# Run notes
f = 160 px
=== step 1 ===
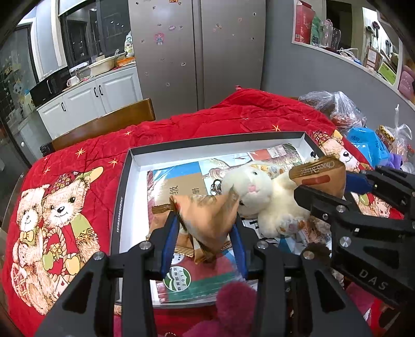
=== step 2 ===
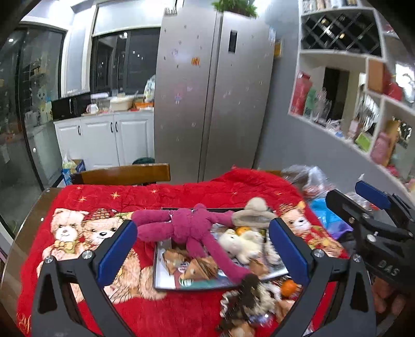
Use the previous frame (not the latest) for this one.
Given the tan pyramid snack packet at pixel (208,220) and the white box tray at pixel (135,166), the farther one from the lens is the white box tray.
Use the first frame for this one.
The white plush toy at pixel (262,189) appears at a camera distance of 14.3 cm.
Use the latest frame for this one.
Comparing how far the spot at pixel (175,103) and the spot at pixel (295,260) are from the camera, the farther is the spot at pixel (175,103).
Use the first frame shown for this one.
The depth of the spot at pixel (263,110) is 36.1 cm.
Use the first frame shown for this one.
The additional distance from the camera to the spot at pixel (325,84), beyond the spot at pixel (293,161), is 30.8 cm.
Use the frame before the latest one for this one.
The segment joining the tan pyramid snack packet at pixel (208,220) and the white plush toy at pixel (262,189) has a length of 7.7 cm.
